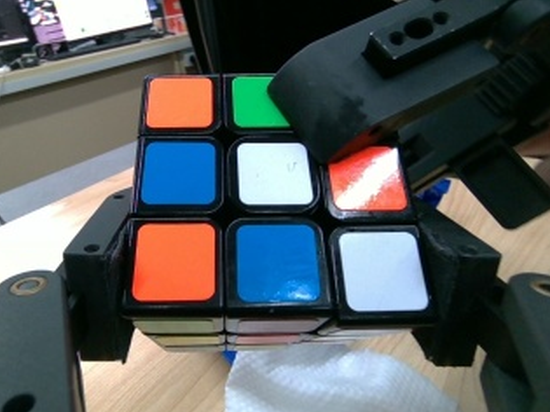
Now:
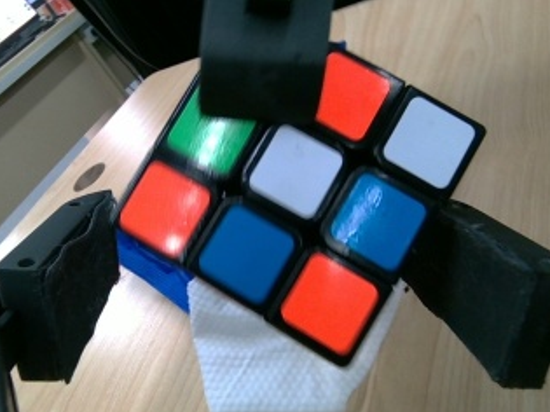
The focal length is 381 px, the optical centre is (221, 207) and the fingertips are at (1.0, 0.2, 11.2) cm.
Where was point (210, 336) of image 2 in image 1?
[244, 391]
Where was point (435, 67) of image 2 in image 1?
[523, 240]
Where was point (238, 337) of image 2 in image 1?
[270, 405]
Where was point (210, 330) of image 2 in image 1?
[246, 386]
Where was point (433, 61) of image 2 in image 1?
[522, 235]
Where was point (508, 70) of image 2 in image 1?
out of view
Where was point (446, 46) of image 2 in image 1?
[537, 225]
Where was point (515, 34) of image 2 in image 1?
out of view
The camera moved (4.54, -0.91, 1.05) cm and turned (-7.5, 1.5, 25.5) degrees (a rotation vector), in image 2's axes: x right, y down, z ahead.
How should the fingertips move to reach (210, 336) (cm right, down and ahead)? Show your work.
Match in image 1: (244, 391)
Lens distortion: small
Corrected for the turn = (244, 391) rotated by (7.5, -1.5, -25.5) degrees = (296, 310)
Disparity in x = 296 - 210 = 86 px
Pixels from centre = 296 - 221 = 75 px
Depth = (focal length · move right - pixels from centre · move ahead) / disparity = (381 · 4.54 - 75 · 1.05) / 86 = (1729.74 - 78.75) / 86 = 1650.99 / 86 = 19.2 cm
Right of the camera = (x - centre x) · depth / focal length = (210 - 221) · 19.2 / 381 = -0.6 cm
Down from the camera = (y - centre y) · depth / focal length = (336 - 207) · 19.2 / 381 = 6.5 cm
Offset = (right, down, depth) - fingertips = (-0.6, 6.5, 19.2) - (1.0, 0.2, 11.2) = (-1.6, 6.3, 8.0) cm
Is that point where the fingertips would close? no
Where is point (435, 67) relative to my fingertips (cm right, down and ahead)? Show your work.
Match in image 1: (523, 240)
Lens distortion: small
Corrected for the turn = (523, 240) rotated by (7.5, -1.5, -25.5) degrees = (487, 60)
Disparity in x = 487 - 435 = 52 px
Pixels from centre = 487 - 221 = 266 px
Depth = (focal length · move right - pixels from centre · move ahead) / disparity = (381 · 4.54 - 266 · 1.05) / 52 = (1729.74 - 279.3) / 52 = 1450.44 / 52 = 27.9 cm
Right of the camera ≈ 15.9 cm
Down from the camera ≈ -10.4 cm
Offset = (right, down, depth) - fingertips = (15.9, -10.4, 27.9) - (1.0, 0.2, 11.2) = (14.9, -10.6, 16.7) cm
Is that point where the fingertips would close? no
